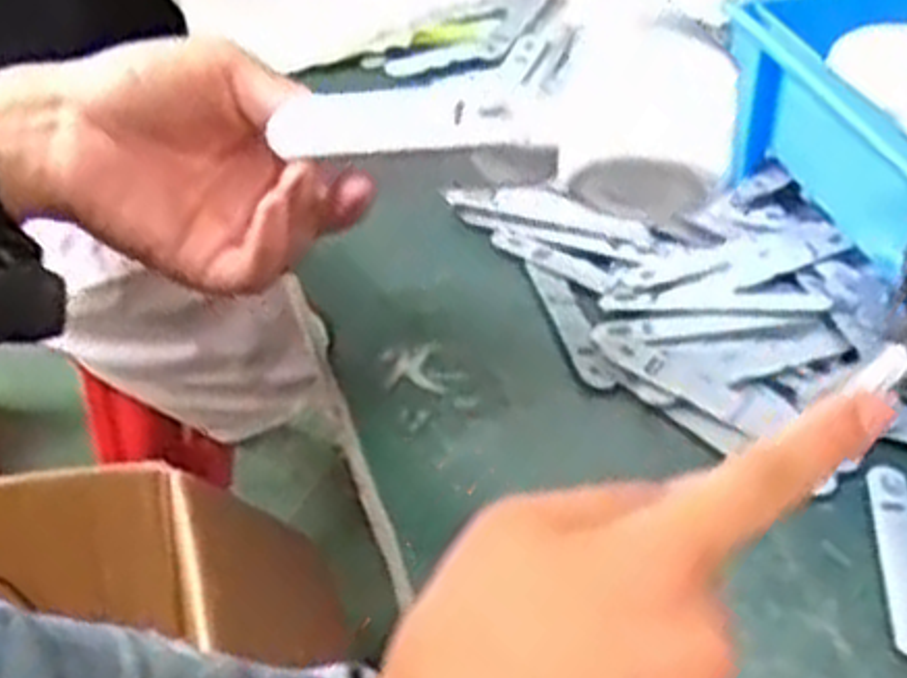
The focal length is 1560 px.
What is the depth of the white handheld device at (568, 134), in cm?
56.0
